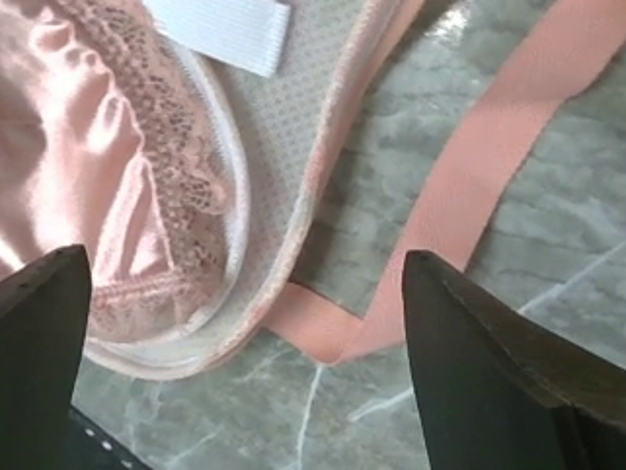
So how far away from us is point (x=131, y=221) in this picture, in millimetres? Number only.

249

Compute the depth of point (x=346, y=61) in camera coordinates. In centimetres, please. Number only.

20.2

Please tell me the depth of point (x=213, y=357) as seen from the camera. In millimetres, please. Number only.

264

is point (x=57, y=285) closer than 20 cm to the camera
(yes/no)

yes

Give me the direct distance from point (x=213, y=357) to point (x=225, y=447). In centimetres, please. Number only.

8.1

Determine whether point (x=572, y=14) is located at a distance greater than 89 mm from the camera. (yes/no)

yes

